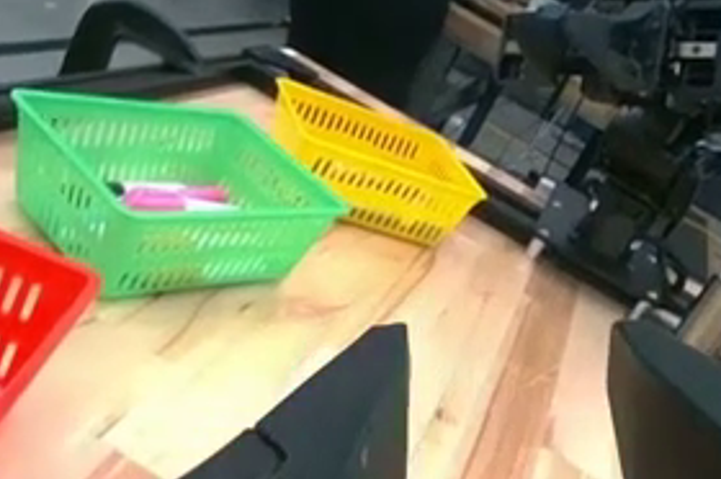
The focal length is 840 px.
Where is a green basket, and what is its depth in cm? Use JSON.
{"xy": [209, 145], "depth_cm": 51.8}
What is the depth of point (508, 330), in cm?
57.9
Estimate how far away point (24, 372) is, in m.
0.262
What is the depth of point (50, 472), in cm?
29.2
